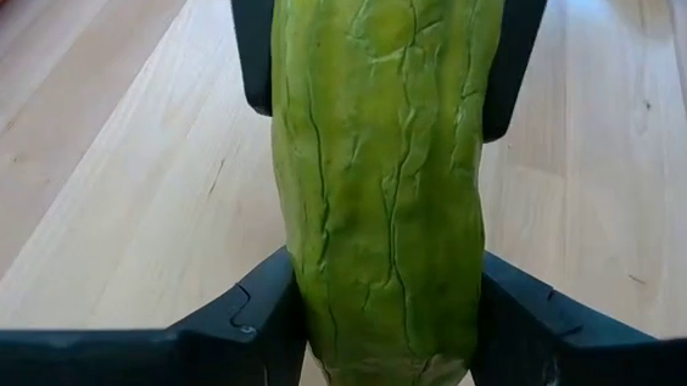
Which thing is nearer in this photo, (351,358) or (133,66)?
(351,358)

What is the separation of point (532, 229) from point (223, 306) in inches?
8.38

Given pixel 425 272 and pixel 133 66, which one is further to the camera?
pixel 133 66

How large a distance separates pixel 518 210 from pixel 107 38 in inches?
11.15

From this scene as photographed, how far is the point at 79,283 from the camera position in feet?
0.63

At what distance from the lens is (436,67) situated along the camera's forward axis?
0.218ft

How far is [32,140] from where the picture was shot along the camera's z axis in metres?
0.22

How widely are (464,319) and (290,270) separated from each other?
37 mm

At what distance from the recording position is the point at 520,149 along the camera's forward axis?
0.26 meters

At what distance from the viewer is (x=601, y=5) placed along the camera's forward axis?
1.097ft

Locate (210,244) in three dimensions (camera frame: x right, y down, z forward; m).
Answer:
(-0.070, 0.027, 0.207)

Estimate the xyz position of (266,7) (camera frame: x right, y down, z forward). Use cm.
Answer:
(-1.4, -3.4, 7.2)

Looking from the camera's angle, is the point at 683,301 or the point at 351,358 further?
the point at 683,301

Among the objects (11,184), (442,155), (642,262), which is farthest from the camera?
(642,262)

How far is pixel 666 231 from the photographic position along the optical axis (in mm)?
245

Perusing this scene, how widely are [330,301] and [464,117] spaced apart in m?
0.04

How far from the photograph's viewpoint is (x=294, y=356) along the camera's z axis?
8.4cm

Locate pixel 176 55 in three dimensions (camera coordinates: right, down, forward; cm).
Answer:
(-10.9, -9.0, 25.6)

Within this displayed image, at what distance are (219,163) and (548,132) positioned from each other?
217mm

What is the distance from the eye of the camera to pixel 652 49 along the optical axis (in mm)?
318

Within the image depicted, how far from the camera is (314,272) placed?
0.08m

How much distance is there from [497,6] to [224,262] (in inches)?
6.93

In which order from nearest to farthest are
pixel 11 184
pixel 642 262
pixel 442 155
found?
1. pixel 442 155
2. pixel 11 184
3. pixel 642 262
